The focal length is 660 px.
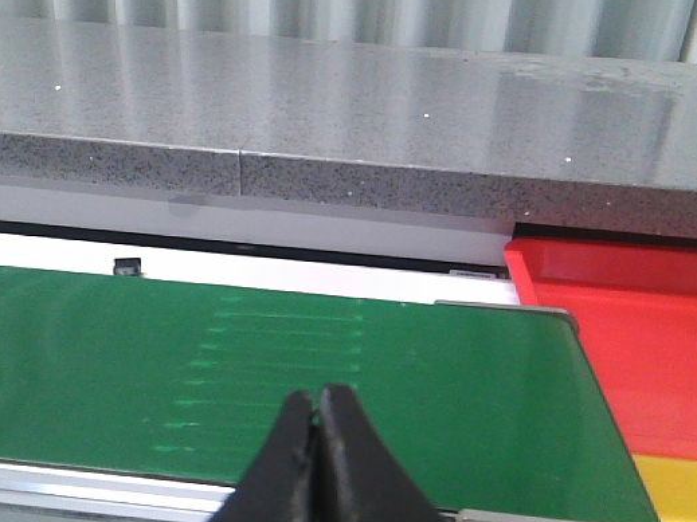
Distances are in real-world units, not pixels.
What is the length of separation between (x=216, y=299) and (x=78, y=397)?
99 millimetres

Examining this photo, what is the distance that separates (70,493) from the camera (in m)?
0.252

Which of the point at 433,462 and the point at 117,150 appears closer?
the point at 433,462

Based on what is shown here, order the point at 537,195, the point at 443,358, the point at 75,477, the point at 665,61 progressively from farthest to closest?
1. the point at 665,61
2. the point at 537,195
3. the point at 443,358
4. the point at 75,477

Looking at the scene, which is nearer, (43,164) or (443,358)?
(443,358)

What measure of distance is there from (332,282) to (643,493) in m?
0.312

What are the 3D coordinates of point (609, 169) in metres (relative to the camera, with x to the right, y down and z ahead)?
(0.203, -0.071, 0.530)

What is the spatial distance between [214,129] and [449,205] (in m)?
0.211

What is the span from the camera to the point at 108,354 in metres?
0.314

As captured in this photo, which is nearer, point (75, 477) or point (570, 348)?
point (75, 477)

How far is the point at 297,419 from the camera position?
99 mm

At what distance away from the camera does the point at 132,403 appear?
28.5 cm

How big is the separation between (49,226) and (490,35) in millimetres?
686

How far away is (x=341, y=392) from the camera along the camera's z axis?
0.368ft

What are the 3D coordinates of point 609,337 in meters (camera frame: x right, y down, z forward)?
(0.185, 0.055, 0.485)

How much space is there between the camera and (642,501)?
0.845ft

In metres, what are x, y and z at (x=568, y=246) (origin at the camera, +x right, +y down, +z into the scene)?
(0.173, -0.012, 0.532)

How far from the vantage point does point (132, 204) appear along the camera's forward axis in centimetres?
56.2

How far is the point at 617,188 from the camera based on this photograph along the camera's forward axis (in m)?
0.501

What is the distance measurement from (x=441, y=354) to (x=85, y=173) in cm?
35.3

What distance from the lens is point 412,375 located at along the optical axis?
318mm

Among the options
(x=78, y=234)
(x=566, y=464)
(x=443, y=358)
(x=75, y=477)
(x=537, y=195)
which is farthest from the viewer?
(x=78, y=234)

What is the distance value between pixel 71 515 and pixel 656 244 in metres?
0.455
